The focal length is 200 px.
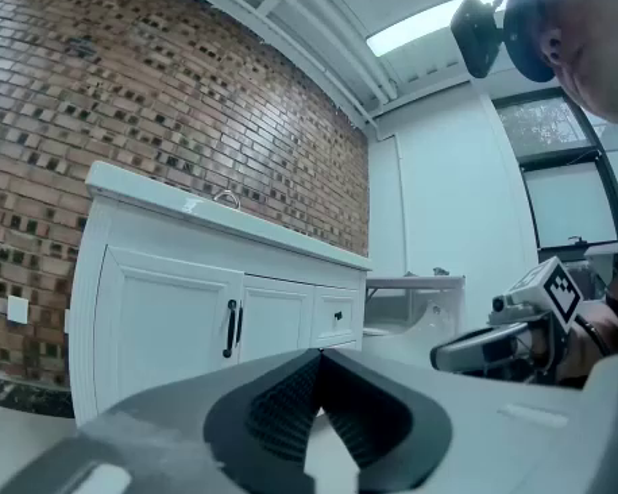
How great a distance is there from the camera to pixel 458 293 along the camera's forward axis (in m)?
0.97

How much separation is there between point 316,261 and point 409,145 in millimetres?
1756

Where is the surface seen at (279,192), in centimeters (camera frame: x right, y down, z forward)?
(-17.4, -32.8, 118.9)

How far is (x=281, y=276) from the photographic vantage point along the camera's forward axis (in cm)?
60.5

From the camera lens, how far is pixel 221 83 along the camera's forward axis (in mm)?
933

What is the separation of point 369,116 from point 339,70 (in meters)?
0.58

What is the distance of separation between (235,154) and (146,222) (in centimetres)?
77.7

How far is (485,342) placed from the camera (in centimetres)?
14.4

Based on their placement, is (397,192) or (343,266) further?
(397,192)

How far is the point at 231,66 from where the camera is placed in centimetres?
97.1

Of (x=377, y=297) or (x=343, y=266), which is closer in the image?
(x=343, y=266)

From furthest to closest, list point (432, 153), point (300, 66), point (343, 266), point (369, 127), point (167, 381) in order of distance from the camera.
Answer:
point (369, 127), point (432, 153), point (300, 66), point (343, 266), point (167, 381)

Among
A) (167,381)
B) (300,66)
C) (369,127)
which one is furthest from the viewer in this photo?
(369,127)

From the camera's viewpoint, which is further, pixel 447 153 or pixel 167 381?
pixel 447 153

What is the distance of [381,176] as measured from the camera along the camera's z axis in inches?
75.53

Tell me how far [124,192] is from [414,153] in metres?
2.10

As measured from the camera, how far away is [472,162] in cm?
131.6

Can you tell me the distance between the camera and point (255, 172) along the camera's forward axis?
108.0 cm

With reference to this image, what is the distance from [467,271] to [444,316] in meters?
0.51

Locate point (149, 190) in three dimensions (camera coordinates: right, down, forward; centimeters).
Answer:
(-31.4, -10.9, 33.3)

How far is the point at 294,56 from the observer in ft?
4.34

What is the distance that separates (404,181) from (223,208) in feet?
5.77

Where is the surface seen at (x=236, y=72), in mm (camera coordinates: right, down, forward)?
(-455, -1093, 1000)
